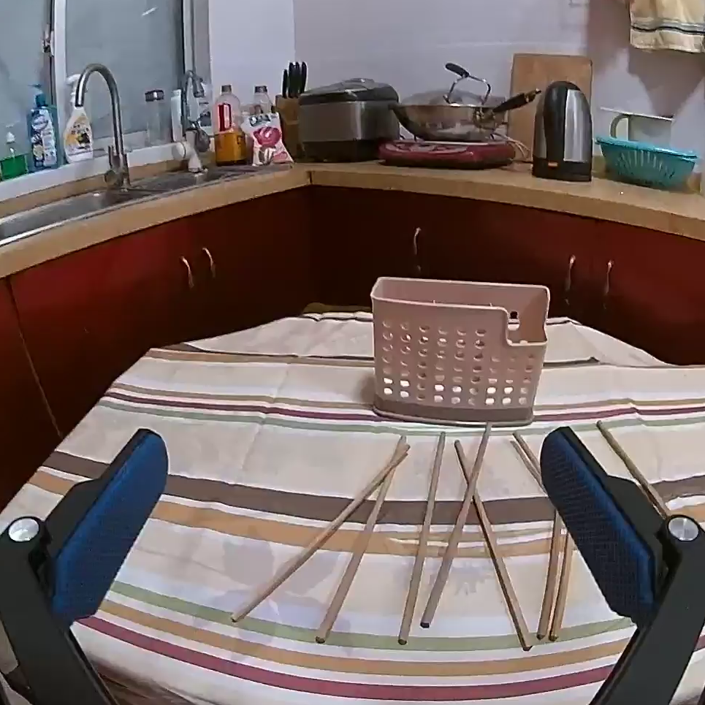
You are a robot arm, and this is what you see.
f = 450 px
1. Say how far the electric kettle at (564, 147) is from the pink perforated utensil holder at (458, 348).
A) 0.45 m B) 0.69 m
B
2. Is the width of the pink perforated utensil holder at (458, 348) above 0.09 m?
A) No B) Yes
B
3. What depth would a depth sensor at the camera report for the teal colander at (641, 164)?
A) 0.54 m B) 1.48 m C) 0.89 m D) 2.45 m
C
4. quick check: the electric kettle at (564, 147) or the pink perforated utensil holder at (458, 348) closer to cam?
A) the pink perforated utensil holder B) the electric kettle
A
